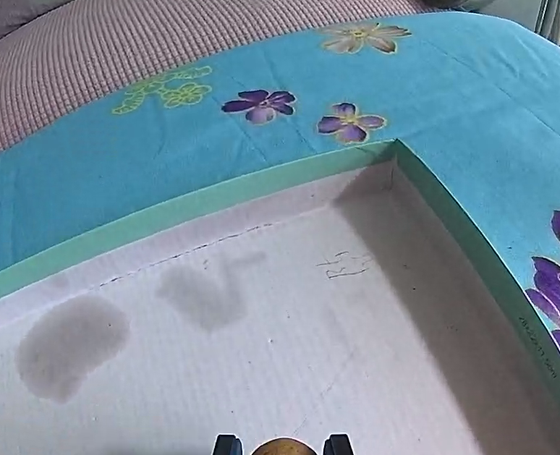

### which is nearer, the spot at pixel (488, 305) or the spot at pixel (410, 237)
The spot at pixel (488, 305)

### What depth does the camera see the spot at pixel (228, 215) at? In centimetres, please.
Around 20.8 centimeters

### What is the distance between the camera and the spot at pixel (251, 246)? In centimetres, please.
Around 21.1 centimeters

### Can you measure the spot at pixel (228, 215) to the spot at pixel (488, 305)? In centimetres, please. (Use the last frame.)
Around 12.3 centimeters

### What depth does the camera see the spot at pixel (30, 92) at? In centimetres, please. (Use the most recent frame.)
Around 40.4 centimeters

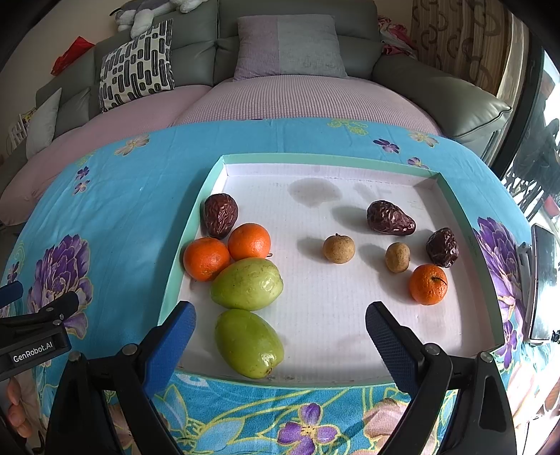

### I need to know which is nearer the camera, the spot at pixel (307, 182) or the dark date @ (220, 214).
The dark date @ (220, 214)

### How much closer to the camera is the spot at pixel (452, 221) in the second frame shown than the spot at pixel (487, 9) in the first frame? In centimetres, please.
26.2 centimeters

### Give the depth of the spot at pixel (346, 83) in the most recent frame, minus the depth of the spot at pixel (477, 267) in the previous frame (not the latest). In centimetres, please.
40.4 centimeters

